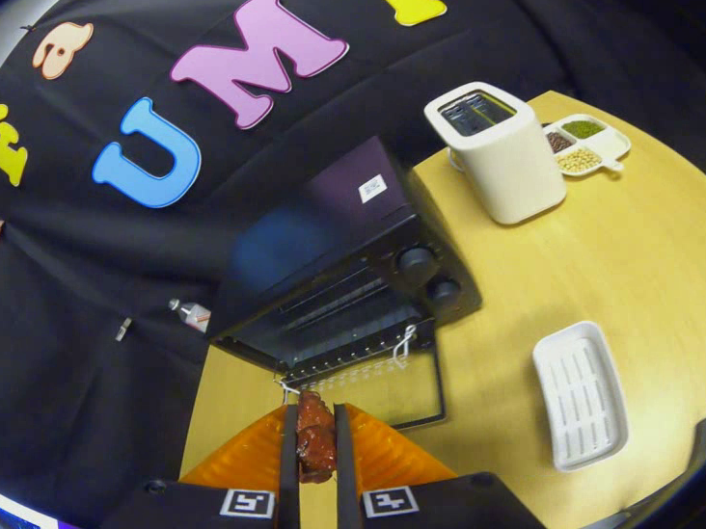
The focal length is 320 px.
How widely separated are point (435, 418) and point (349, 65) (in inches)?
30.74

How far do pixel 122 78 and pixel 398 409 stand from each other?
1.004 m

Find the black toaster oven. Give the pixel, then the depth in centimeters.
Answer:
[342, 257], 28.7 centimeters

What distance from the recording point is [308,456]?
0.093 metres

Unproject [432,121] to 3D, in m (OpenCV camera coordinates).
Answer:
(0.126, -0.246, 0.423)

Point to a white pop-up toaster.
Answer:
[497,151]

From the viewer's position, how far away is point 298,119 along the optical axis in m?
0.682

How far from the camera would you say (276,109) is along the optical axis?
0.658 meters

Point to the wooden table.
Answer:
(651, 257)

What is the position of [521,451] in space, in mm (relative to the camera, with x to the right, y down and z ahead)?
(180, 209, 230)

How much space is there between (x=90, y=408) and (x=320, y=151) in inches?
43.10

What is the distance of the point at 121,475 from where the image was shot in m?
0.535

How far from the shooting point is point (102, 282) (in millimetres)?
819

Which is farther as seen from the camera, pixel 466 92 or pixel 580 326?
pixel 466 92

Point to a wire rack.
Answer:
[404,346]

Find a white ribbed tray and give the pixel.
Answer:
[581, 394]

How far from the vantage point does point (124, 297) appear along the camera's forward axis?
2.822ft

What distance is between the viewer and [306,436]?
0.102 metres

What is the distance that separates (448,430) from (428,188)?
0.470 metres

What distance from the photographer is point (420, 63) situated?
1.948 feet

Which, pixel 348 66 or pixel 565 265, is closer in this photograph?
pixel 565 265

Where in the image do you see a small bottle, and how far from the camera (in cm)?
(190,312), 66.5 cm
